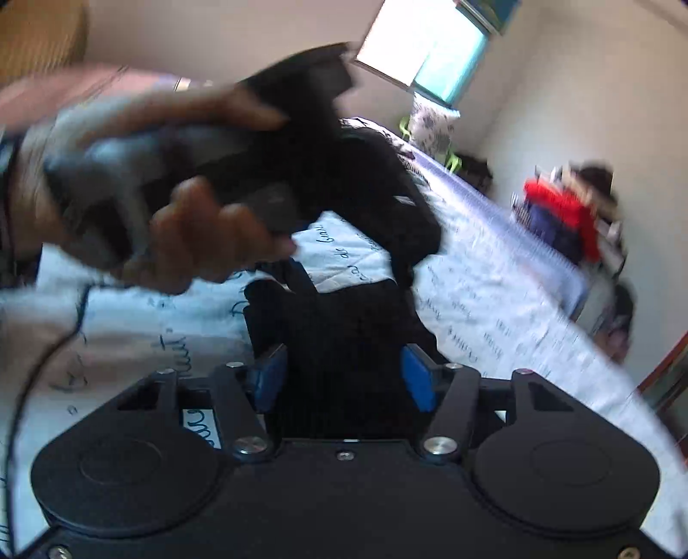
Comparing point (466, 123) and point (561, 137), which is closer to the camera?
point (561, 137)

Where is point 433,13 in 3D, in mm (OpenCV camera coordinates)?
(687, -2140, 1816)

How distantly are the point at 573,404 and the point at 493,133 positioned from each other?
129.41 inches

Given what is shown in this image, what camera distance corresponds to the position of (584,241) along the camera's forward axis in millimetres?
1566

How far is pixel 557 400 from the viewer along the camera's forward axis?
0.07 m

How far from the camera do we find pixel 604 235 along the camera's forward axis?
1556 mm

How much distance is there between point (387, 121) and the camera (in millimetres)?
2338

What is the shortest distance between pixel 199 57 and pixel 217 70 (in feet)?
0.54

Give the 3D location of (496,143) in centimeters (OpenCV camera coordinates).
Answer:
(144.2, -131.2, 263.6)

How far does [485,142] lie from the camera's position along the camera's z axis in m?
2.74

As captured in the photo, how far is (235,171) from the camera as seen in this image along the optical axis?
5.54 inches

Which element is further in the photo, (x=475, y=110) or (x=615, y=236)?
(x=475, y=110)

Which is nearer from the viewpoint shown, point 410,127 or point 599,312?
point 599,312

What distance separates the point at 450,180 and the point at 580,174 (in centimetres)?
118.9

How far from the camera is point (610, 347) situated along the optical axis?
1561mm

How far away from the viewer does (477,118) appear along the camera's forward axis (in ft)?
8.50

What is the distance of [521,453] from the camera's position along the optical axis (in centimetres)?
5.0

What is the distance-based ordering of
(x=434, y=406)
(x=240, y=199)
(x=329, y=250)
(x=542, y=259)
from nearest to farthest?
(x=434, y=406)
(x=240, y=199)
(x=329, y=250)
(x=542, y=259)

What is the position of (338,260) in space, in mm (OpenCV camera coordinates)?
(-11, -23, 385)

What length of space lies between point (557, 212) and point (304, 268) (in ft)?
6.30

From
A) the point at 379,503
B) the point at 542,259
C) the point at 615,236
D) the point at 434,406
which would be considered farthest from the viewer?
the point at 615,236

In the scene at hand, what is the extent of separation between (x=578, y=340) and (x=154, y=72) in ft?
7.78

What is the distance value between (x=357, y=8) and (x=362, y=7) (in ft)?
0.12
